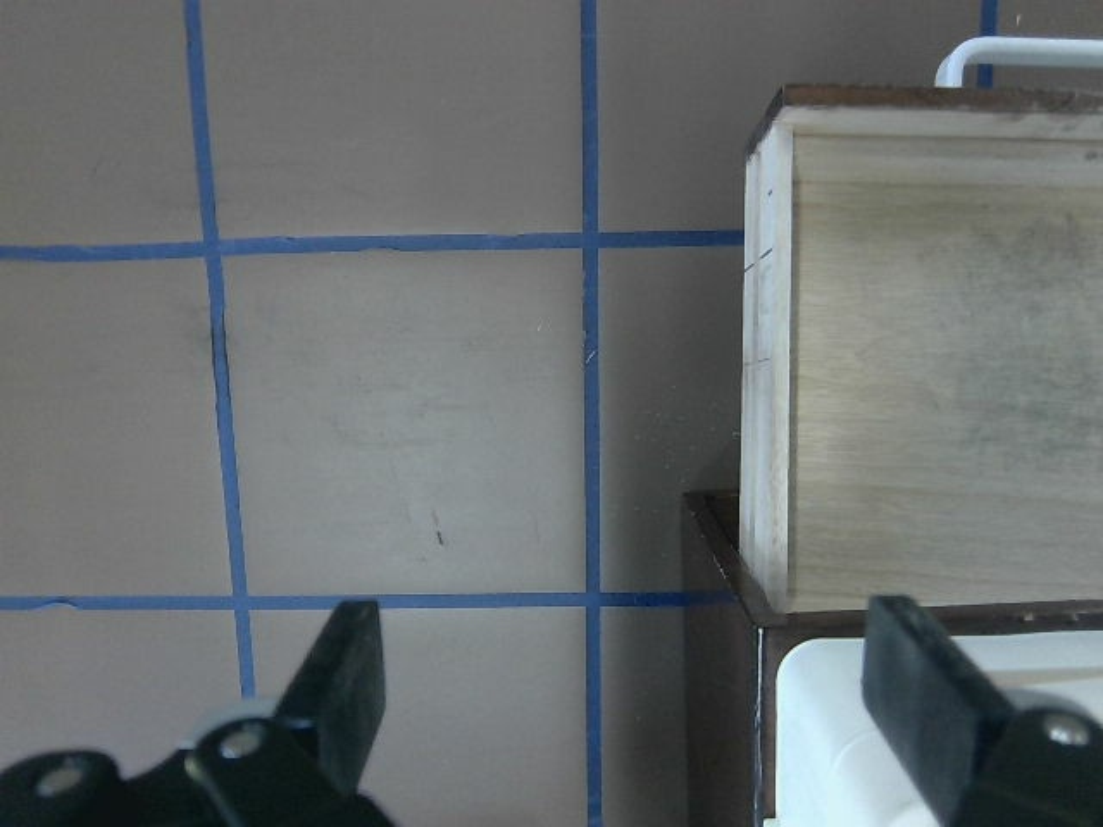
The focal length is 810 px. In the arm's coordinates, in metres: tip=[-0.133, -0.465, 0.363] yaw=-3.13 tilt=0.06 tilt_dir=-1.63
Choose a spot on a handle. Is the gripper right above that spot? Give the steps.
Handle: pixel (1055, 52)
Where the gripper would land: (594, 390)
Offset right in the picture ≈ 0.210 m
Offset up in the picture ≈ 0.166 m
Picture right, in the arm's axes = (cos(yaw), sin(yaw)) = (cos(-3.13), sin(-3.13)) = (-1.000, -0.012)
Picture up, in the arm's axes = (-sin(yaw), cos(yaw)) = (0.012, -1.000)
Move = offset right · picture right + offset up · picture up = 0.210 · (-1.000, -0.012) + 0.166 · (0.012, -1.000) = (-0.208, -0.169) m
New position = tip + move = (-0.133, -0.465) + (-0.208, -0.169) = (-0.341, -0.634) m
Distance to move = √((-0.208)² + (-0.169)²) = 0.268 m
Lined up (within 0.02 m)? 0.268 ≥ 0.02, so no
